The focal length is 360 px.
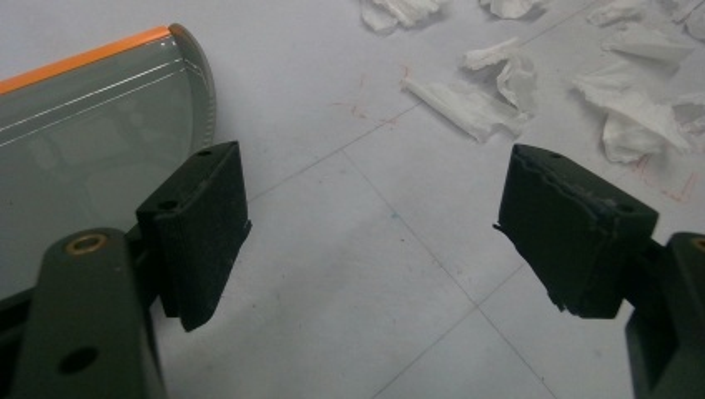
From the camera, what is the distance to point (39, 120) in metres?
0.169

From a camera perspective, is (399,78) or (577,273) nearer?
(577,273)

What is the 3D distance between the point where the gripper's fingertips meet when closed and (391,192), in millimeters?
60

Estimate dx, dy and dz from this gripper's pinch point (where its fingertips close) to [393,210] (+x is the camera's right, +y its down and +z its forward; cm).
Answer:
(1.3, 0.9, 5.4)

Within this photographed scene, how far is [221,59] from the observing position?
0.656ft

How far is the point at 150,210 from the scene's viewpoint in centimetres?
7.1

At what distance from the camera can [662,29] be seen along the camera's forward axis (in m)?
0.230

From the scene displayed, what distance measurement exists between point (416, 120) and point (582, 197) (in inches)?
4.60

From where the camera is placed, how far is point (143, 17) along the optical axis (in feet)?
0.696

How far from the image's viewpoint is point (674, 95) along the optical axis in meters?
0.203

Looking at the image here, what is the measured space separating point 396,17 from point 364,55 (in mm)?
38

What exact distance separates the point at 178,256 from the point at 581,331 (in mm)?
148

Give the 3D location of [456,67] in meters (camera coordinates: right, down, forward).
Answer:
(0.059, -0.076, 0.206)

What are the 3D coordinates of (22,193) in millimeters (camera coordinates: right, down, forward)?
(-140, -3, 152)

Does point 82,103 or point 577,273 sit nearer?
point 577,273

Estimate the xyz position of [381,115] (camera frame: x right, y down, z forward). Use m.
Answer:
(0.015, -0.044, 0.187)

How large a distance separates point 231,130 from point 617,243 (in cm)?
15.9

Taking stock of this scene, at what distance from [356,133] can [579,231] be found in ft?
0.394

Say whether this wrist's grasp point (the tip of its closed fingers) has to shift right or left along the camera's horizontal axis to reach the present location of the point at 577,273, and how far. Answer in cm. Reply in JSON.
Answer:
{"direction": "right", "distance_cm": 4.5}

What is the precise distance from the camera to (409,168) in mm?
173

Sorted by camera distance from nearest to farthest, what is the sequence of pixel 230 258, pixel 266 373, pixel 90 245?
pixel 90 245
pixel 230 258
pixel 266 373

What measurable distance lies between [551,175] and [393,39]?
15.8 centimetres

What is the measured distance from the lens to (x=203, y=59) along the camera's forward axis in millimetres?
163

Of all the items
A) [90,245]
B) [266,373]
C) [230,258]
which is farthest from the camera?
[266,373]

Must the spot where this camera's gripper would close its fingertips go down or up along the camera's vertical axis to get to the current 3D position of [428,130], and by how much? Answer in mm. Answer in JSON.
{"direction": "up", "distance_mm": 31}

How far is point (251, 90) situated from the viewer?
190 mm

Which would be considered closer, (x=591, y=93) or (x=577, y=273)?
(x=577, y=273)
